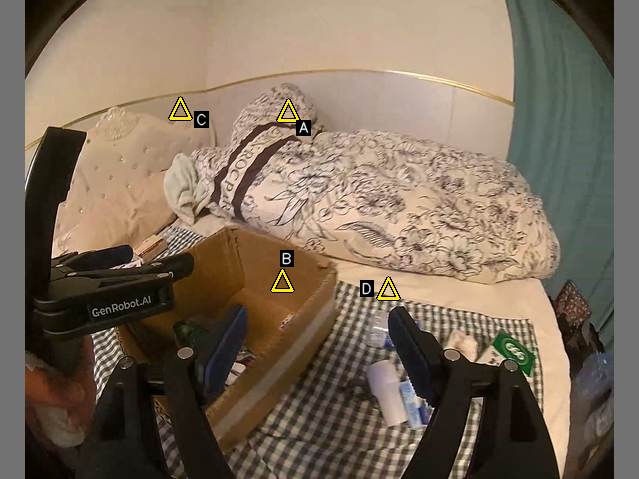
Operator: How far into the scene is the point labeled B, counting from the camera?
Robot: approximately 38.7 centimeters
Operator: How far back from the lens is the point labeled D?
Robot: approximately 48.1 centimeters
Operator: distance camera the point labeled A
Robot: approximately 77.5 centimeters
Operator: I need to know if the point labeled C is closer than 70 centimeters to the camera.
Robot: no
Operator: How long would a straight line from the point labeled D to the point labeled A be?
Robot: approximately 74.7 centimeters
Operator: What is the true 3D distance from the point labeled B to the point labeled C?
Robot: approximately 168.7 centimeters
